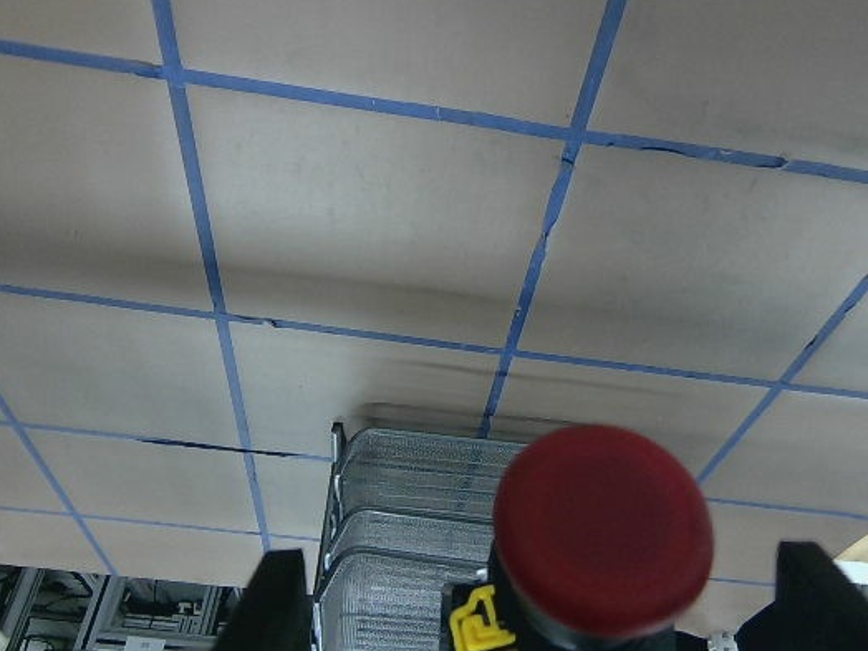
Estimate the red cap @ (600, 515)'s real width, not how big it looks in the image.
4.0cm.

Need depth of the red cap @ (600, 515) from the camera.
14.3cm.

